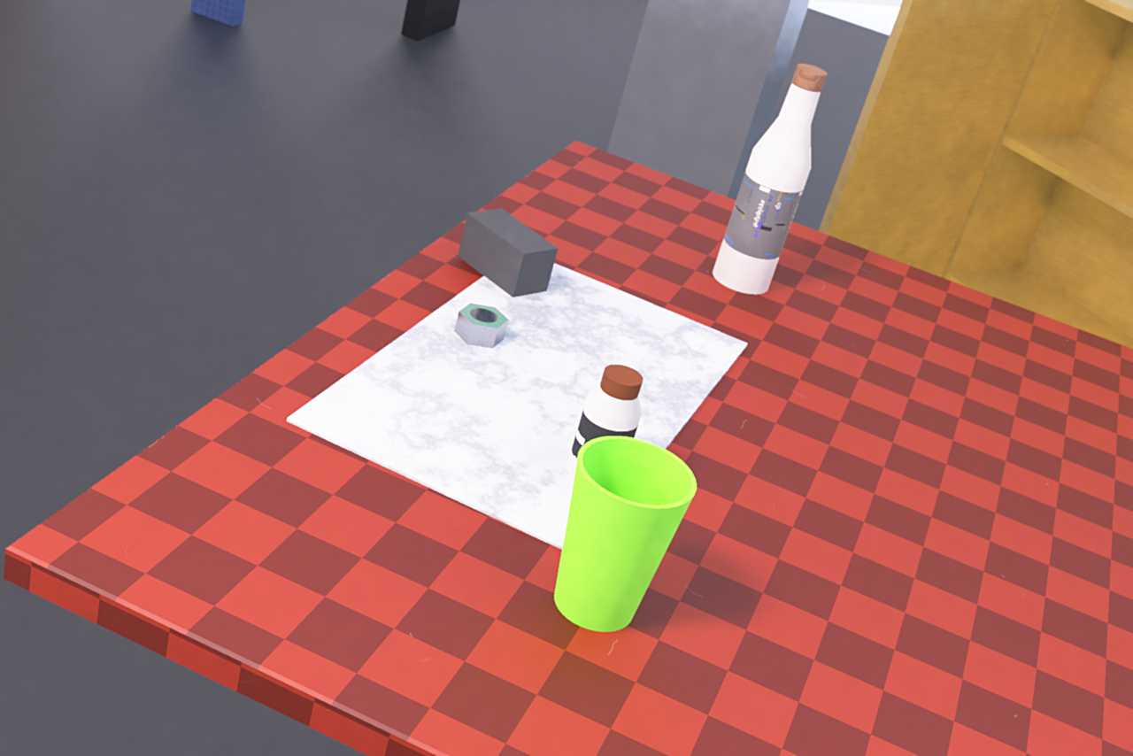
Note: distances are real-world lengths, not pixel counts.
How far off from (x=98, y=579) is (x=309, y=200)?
211.4cm

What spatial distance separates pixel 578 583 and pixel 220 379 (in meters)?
1.454

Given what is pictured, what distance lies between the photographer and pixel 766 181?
1405 millimetres

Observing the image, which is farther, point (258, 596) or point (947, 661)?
point (947, 661)

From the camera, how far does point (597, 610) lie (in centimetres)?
92.7

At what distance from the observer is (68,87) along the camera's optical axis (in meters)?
3.103

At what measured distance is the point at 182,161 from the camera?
114.97 inches

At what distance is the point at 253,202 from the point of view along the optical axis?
283.8 cm

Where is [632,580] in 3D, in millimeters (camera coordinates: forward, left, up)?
(914, -42, -129)

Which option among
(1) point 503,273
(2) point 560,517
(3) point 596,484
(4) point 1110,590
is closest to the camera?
(3) point 596,484

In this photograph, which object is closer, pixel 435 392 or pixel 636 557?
pixel 636 557

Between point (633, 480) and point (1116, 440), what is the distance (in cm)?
64.7

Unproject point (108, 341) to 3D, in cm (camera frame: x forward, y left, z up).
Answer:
(227.5, 72.9, 5.8)

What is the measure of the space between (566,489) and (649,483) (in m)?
0.132

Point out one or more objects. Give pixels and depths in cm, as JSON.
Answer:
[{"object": "block", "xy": [507, 252], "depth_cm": 131.2}, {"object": "cup", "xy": [618, 528], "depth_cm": 88.6}]

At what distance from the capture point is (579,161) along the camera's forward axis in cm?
166.9

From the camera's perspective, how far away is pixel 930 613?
1.049m

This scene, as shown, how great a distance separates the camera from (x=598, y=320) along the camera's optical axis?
1.321 meters
